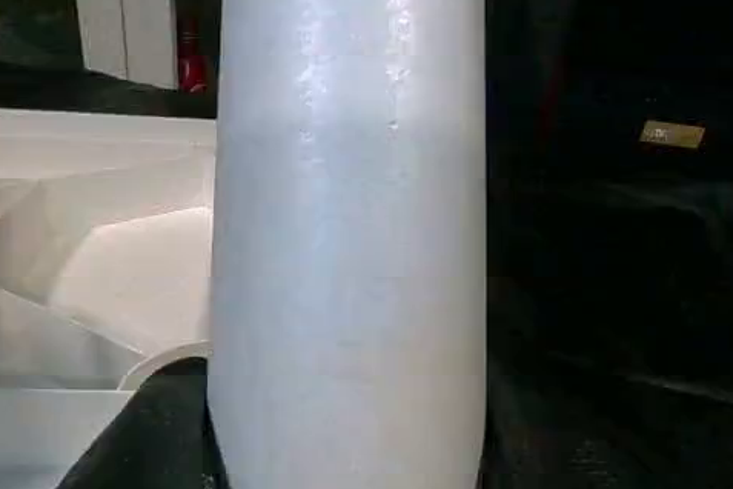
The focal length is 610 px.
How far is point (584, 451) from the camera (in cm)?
7.3
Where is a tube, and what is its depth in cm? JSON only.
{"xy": [349, 309], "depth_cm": 8.1}
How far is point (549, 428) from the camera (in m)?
0.078
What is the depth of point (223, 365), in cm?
8.9
